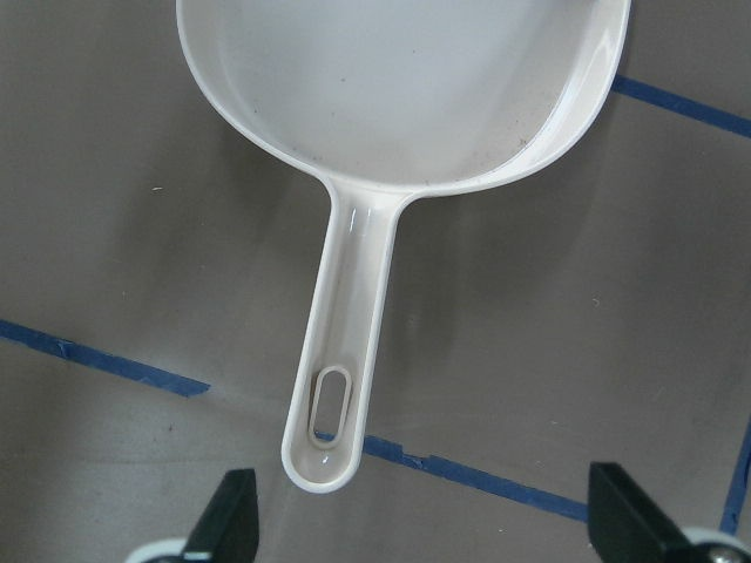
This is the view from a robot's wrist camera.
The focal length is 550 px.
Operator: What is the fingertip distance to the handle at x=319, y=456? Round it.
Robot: 7 centimetres
